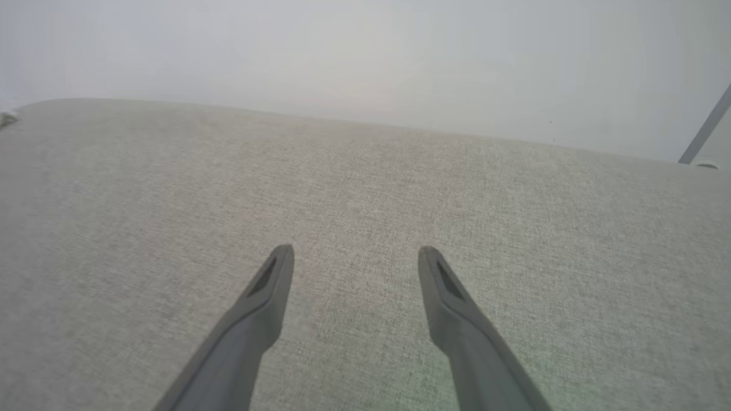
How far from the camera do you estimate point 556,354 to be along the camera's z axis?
0.133 m

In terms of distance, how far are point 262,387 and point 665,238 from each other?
226 millimetres

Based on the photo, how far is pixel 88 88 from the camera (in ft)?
1.931

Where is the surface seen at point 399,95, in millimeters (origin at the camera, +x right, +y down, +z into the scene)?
(47, -153, 442)

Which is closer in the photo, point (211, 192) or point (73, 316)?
point (73, 316)

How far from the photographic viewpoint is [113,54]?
0.522 meters

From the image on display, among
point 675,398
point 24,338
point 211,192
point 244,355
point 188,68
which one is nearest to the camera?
point 244,355

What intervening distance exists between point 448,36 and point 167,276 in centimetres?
38.5

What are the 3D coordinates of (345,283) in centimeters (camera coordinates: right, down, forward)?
(-1.0, 3.9, 15.9)

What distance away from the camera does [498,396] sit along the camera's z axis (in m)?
0.063

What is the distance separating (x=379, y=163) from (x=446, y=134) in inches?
3.52

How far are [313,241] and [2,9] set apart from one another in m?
0.836

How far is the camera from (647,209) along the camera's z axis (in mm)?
204

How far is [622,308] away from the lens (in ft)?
0.489

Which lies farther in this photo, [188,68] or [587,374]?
[188,68]

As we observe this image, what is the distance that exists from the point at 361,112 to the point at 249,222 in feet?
1.058

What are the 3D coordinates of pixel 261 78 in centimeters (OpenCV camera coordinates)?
(-16.1, -19.6, 47.8)

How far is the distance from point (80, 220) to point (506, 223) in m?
0.275

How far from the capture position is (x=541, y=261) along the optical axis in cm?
16.9

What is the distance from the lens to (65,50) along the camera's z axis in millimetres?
543

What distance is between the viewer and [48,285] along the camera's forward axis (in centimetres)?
16.2

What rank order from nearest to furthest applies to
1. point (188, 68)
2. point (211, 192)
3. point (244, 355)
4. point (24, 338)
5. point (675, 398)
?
1. point (244, 355)
2. point (675, 398)
3. point (24, 338)
4. point (211, 192)
5. point (188, 68)

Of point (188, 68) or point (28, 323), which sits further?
point (188, 68)
